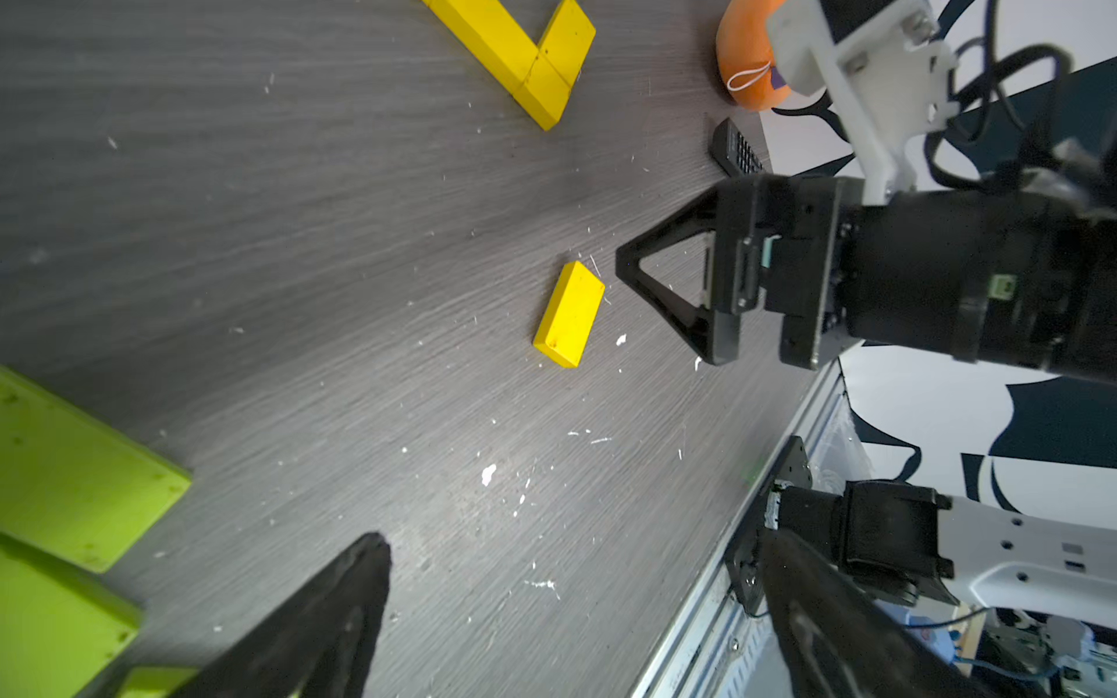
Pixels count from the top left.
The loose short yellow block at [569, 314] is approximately 3 centimeters in width.
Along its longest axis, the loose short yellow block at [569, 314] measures 6 centimeters.
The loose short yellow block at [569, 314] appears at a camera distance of 25 centimeters.
